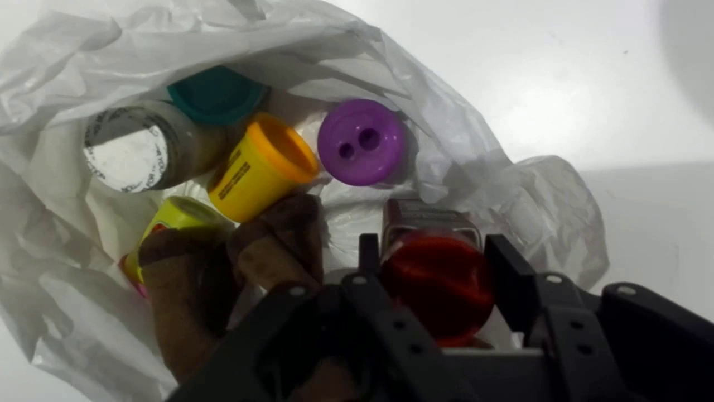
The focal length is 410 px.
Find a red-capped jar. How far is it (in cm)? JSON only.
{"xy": [438, 290], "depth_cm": 15.1}
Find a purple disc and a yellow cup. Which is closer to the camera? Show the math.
Purple disc: pixel (360, 125), depth ~ 20.7 cm
Yellow cup: pixel (242, 186), depth ~ 23.3 cm
Depths: 20.7 < 23.3
Closer: purple disc
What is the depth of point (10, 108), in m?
0.146
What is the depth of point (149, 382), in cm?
22.9
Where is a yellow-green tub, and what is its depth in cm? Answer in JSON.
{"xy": [186, 215], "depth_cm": 24.7}
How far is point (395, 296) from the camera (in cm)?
15.3
